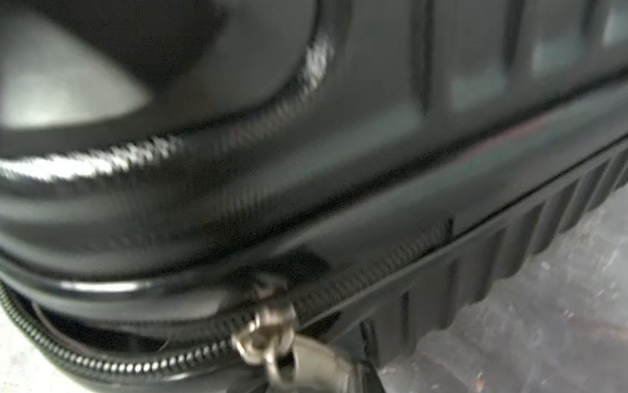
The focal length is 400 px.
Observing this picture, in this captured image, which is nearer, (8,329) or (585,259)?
(585,259)

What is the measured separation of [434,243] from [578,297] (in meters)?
0.132

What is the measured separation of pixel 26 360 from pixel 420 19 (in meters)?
0.265

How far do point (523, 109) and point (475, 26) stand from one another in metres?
0.027

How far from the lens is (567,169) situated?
0.116 metres

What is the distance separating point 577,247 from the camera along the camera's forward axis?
0.206 meters

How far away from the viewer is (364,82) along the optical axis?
69 millimetres

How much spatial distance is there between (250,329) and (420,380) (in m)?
0.125

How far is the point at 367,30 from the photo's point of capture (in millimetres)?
63

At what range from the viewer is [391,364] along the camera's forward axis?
189 mm

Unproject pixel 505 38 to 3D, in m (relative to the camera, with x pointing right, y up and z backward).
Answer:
(0.038, 0.029, -0.075)

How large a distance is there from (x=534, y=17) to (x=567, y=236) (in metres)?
0.175

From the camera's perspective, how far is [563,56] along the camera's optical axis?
0.084 meters

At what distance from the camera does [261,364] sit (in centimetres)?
9.0

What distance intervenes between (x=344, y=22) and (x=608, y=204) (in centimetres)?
22.7

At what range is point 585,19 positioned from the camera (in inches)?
3.15

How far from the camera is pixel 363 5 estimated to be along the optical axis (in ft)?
0.199

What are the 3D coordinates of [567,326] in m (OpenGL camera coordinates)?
(0.119, -0.056, -0.184)

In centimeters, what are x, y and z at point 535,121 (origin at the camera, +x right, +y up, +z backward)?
(5.3, 1.7, -9.2)
